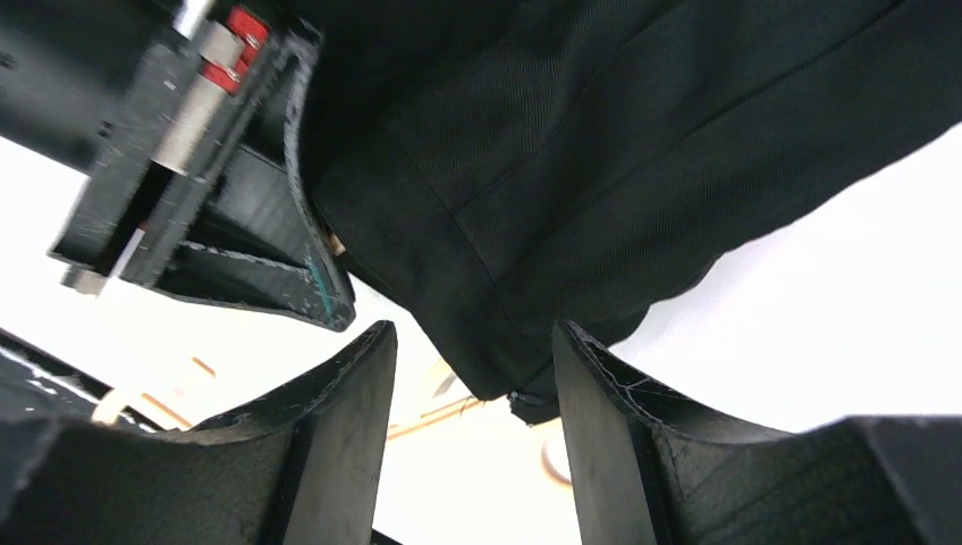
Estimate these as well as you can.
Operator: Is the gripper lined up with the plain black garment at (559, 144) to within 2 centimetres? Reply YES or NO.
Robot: NO.
